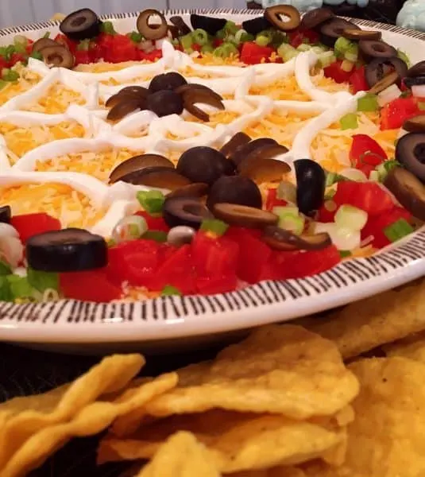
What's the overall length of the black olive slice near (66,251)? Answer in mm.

Roughly 21 mm.

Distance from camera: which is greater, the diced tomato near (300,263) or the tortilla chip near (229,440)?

The diced tomato.

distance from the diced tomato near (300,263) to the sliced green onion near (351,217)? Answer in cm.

Approximately 3 cm.

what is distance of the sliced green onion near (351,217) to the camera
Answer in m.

It's roughly 0.32 m from the lens.

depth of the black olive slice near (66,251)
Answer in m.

Its depth is about 0.28 m.

